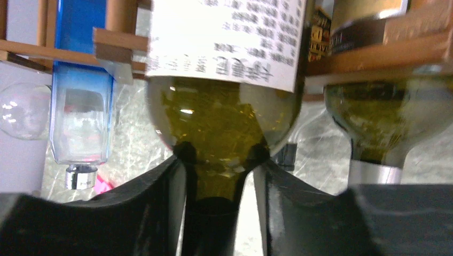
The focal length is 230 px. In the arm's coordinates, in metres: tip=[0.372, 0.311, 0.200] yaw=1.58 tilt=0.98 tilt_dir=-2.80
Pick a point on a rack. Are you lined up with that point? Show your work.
Rack: at (415, 46)
Going straight down, the gripper lands at: (287, 144)
Offset right in the picture: about 0.091 m
Offset up in the picture: about 0.041 m
Picture right, in the arm's axes = (cos(yaw), sin(yaw)) = (cos(1.58), sin(1.58)) = (-0.009, 1.000)
Picture up, in the arm's axes = (-sin(yaw), cos(yaw)) = (-1.000, -0.009)
Move = offset right * picture right + offset up * picture up = 0.091 * (-0.009, 1.000) + 0.041 * (-1.000, -0.009) = (-0.042, 0.091) m
Goal = tip + move = (0.372, 0.311) + (-0.042, 0.091) = (0.330, 0.402) m
Distance to move = sqrt((-0.042)^2 + 0.091^2) = 0.100 m
Lined up (within 0.02 m)? 0.100 >= 0.02, so no
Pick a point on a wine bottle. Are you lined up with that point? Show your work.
Wine bottle: at (390, 113)
Going straight down, the gripper lands at: (287, 144)
Offset right in the picture: about 0.095 m
Offset up in the picture: about 0.026 m
Picture right, in the arm's axes = (cos(yaw), sin(yaw)) = (cos(1.58), sin(1.58)) = (-0.009, 1.000)
Picture up, in the arm's axes = (-sin(yaw), cos(yaw)) = (-1.000, -0.009)
Move = offset right * picture right + offset up * picture up = 0.095 * (-0.009, 1.000) + 0.026 * (-1.000, -0.009) = (-0.027, 0.095) m
Goal = tip + move = (0.372, 0.311) + (-0.027, 0.095) = (0.345, 0.406) m
Distance to move = sqrt((-0.027)^2 + 0.095^2) = 0.099 m
Lined up (within 0.02 m)? 0.099 >= 0.02, so no
